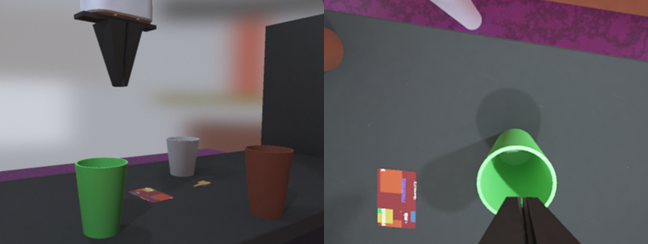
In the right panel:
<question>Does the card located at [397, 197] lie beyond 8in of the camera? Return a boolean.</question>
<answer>true</answer>
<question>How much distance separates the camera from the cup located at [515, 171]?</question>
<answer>32.4cm</answer>
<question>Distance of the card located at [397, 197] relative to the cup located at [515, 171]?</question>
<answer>17.3cm</answer>
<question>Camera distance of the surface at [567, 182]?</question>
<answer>34.2cm</answer>
